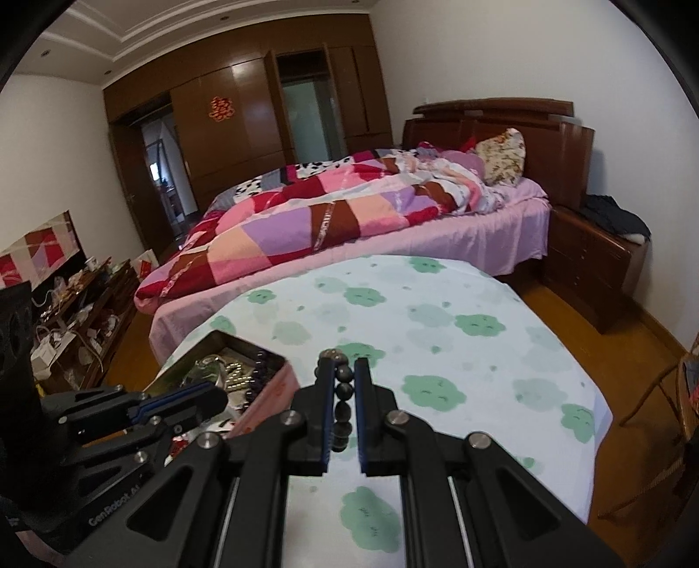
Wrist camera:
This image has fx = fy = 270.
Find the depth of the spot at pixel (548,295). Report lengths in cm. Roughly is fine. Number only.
116

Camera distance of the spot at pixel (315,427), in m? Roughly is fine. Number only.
0.08

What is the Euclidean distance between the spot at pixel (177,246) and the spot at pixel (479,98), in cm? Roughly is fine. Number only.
403

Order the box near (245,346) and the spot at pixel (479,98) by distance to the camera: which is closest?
box near (245,346)

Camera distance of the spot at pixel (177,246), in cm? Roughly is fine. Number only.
334

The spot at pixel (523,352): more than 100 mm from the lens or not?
Yes.

